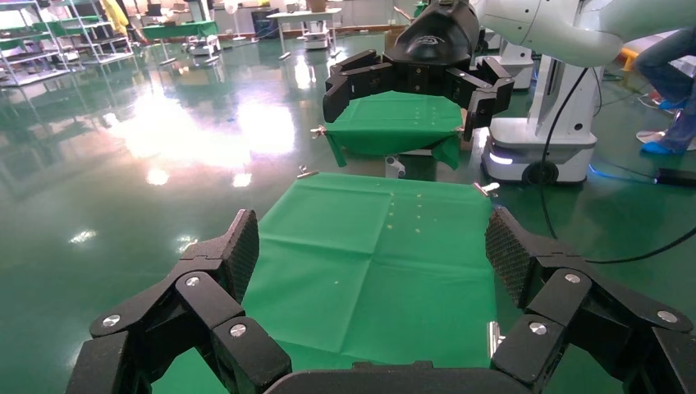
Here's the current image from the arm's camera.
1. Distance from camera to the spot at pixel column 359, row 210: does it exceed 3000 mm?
no
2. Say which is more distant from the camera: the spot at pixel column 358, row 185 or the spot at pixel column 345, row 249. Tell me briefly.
Looks like the spot at pixel column 358, row 185.
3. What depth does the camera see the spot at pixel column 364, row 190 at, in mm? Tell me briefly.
Estimated at 1224 mm.
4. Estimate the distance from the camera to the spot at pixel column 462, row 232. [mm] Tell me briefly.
Approximately 1023 mm.
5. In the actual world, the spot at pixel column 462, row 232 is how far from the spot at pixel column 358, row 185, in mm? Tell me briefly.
~400 mm
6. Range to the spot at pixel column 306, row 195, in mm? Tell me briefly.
It's about 1196 mm away.
